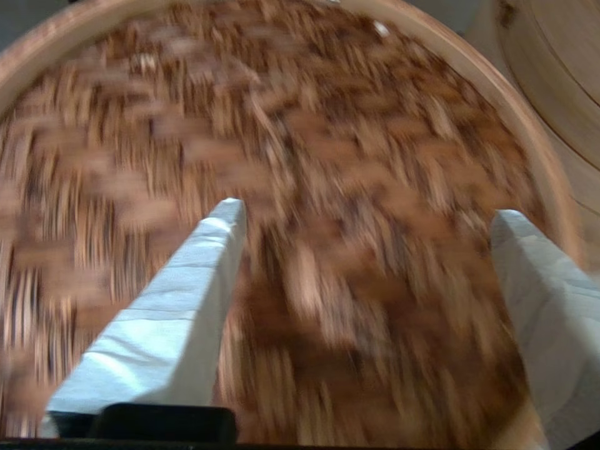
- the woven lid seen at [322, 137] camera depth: 18.4cm
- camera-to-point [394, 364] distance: 15.3cm
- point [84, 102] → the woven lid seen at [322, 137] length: 10.5cm
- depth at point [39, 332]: 15.3cm
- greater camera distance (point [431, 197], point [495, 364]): point [431, 197]
